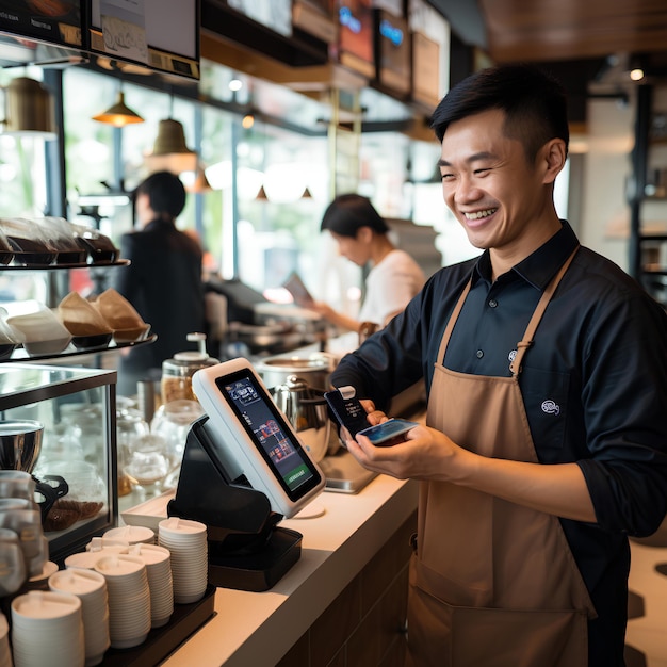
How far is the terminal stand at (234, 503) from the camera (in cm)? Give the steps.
Endpoints: (188, 431), (294, 565)
True span ~ 32.1 cm
Span in the image = sqrt((294 - 188)**2 + (565 - 431)**2) = 171 px
Focal length ~ 780 px
Depth = focal length * true span / span in the image = 780 * 32.1 / 171 = 146.4 cm
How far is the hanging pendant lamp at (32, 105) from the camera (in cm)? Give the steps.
Endpoints: (26, 76), (26, 133)
True span ~ 14.9 cm
Span in the image = 133 - 76 = 57 px
Depth = focal length * true span / span in the image = 780 * 14.9 / 57 = 203.9 cm
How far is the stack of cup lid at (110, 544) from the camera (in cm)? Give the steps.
Endpoints: (87, 544), (129, 545)
True span ~ 6.8 cm
Span in the image = sqrt((129 - 87)**2 + (545 - 544)**2) = 42 px
Depth = focal length * true span / span in the image = 780 * 6.8 / 42 = 126.3 cm
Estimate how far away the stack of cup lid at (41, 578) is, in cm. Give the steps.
Endpoints: (26, 591), (55, 562)
True span ~ 5.7 cm
Span in the image = sqrt((55 - 26)**2 + (591 - 562)**2) = 41 px
Depth = focal length * true span / span in the image = 780 * 5.7 / 41 = 108.4 cm
